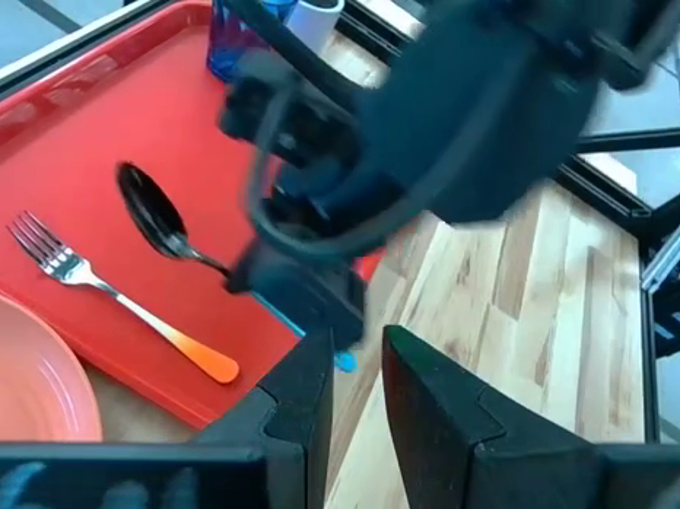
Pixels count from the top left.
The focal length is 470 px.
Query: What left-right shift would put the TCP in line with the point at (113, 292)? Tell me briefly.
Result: Approximately 17.3 cm to the left.
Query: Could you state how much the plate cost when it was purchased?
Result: The price of the plate cannot be determined from the photograph.
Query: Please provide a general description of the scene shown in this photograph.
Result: The photograph shows a light wooden work surface with a red tray holding cutlery, and a pinkish-orange plate at the left edge. A dark robotic arm reaches in from the upper right, and the dark jaws of the gripper carrying the camera appear at the bottom. A blue cup and a pale container are partly visible near the top.
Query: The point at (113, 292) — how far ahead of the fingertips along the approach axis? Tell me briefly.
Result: 24.3 cm or so.
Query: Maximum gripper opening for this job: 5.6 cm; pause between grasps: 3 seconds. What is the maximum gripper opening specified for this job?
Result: 5.6 cm.
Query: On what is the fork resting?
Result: On the red tray.
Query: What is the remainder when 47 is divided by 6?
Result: The remainder when 47 is divided by 6 is 5.
